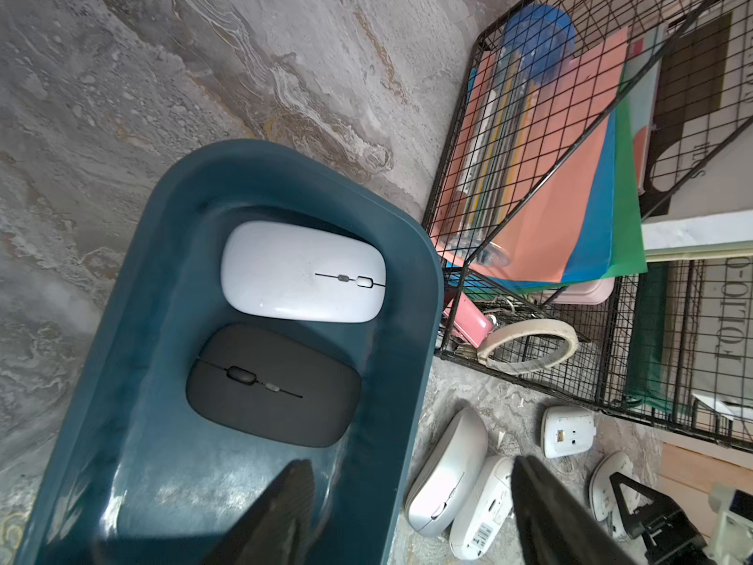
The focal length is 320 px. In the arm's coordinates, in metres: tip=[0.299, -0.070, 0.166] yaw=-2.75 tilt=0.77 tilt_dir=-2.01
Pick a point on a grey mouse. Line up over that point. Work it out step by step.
Grey mouse: pixel (268, 387)
Where the gripper would land: (292, 378)
Error right in the image ≈ -0.014 m
Error up in the image ≈ -0.003 m
Image right, in the arm's axes = (cos(yaw), sin(yaw)) = (cos(-2.75), sin(-2.75)) = (-0.924, -0.382)
Image up, in the arm's axes = (-sin(yaw), cos(yaw)) = (0.382, -0.924)
Move = error right × image right + error up × image up = -0.014 × (-0.924, -0.382) + (-0.003) × (0.382, -0.924) = (0.012, 0.008) m
Target = tip + move = (0.299, -0.070) + (0.012, 0.008) = (0.311, -0.062) m
Length of the move = √(0.012² + 0.008²) = 0.014 m
Already lined up (within 0.02 m)? 0.014 < 0.02, so yes
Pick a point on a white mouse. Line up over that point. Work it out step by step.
White mouse: pixel (293, 271)
Where the gripper would land: (292, 378)
Error right in the image ≈ 0.000 m
Error up in the image ≈ 0.063 m
Image right, in the arm's axes = (cos(yaw), sin(yaw)) = (cos(-2.75), sin(-2.75)) = (-0.924, -0.382)
Image up, in the arm's axes = (-sin(yaw), cos(yaw)) = (0.382, -0.924)
Move = error right × image right + error up × image up = 0.000 × (-0.924, -0.382) + 0.063 × (0.382, -0.924) = (0.024, -0.058) m
Target = tip + move = (0.299, -0.070) + (0.024, -0.058) = (0.323, -0.128) m
Length of the move = √(0.024² + (-0.058)²) = 0.063 m
Already lined up (within 0.02 m)? 0.063 ≥ 0.02, so no
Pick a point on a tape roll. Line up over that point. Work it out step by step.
Tape roll: pixel (548, 326)
Where the gripper would land: (292, 378)
Error right in the image ≈ 0.190 m
Error up in the image ≈ 0.024 m
Image right, in the arm's axes = (cos(yaw), sin(yaw)) = (cos(-2.75), sin(-2.75)) = (-0.924, -0.382)
Image up, in the arm's axes = (-sin(yaw), cos(yaw)) = (0.382, -0.924)
Move = error right × image right + error up × image up = 0.190 × (-0.924, -0.382) + 0.024 × (0.382, -0.924) = (-0.166, -0.095) m
Target = tip + move = (0.299, -0.070) + (-0.166, -0.095) = (0.133, -0.165) m
Length of the move = √((-0.166)² + (-0.095)²) = 0.191 m
Already lined up (within 0.02 m)? 0.191 ≥ 0.02, so no
